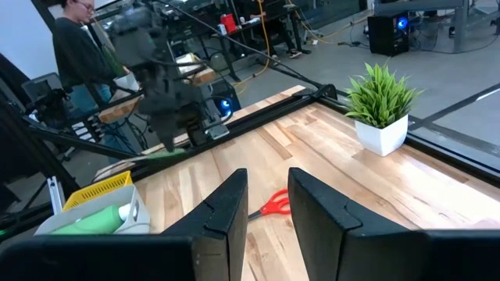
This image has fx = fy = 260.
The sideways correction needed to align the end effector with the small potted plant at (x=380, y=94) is 0.216 m to the right.
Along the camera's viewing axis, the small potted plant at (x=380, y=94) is 0.434 m out.
